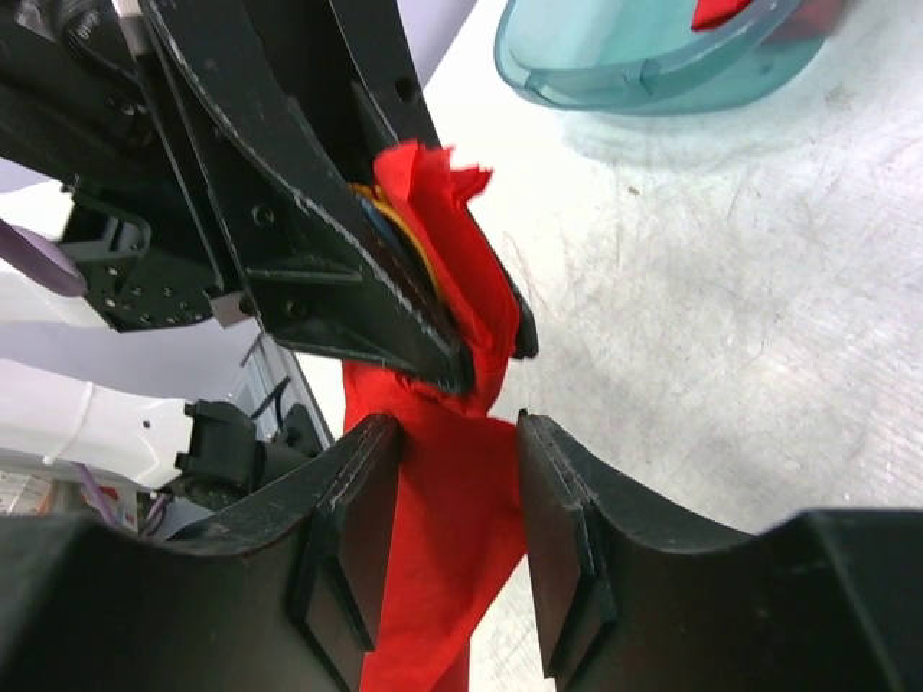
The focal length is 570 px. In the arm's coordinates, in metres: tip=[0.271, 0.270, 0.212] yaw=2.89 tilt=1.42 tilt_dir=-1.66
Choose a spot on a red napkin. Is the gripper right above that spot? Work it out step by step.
Red napkin: pixel (459, 539)
Where the gripper would land: (447, 415)
Error right in the picture ≈ -0.010 m (measured in the arm's xy plane; from this camera angle, the point appears right of the landing spot)
Error up in the picture ≈ -0.028 m
Picture right, in the arm's axes = (cos(yaw), sin(yaw)) = (cos(2.89), sin(2.89)) = (-0.969, 0.249)
Picture up, in the arm's axes = (-sin(yaw), cos(yaw)) = (-0.249, -0.969)
Move = error right × picture right + error up × picture up = -0.010 × (-0.969, 0.249) + (-0.028) × (-0.249, -0.969) = (0.017, 0.025) m
Target = tip + move = (0.271, 0.270) + (0.017, 0.025) = (0.288, 0.295) m
Length of the move = √(0.017² + 0.025²) = 0.030 m
Lined up (within 0.02 m)? 0.030 ≥ 0.02, so no
